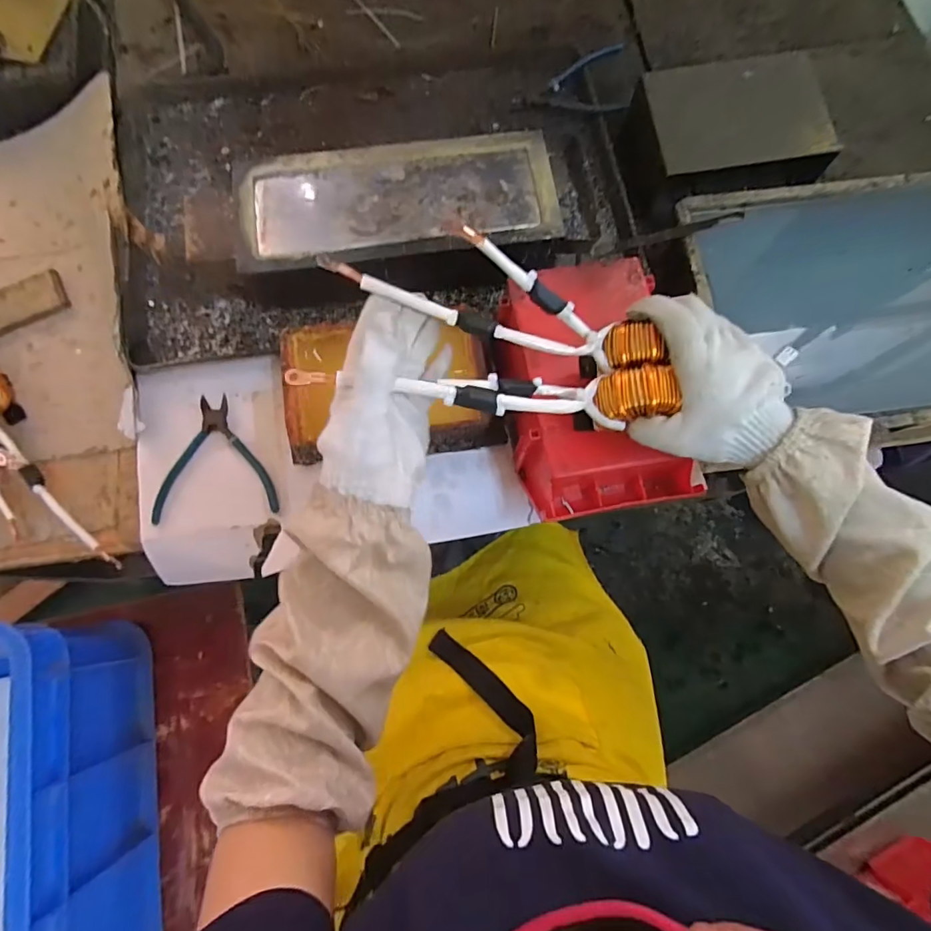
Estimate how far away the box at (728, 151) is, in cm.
63.8
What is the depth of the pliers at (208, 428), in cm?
54.9
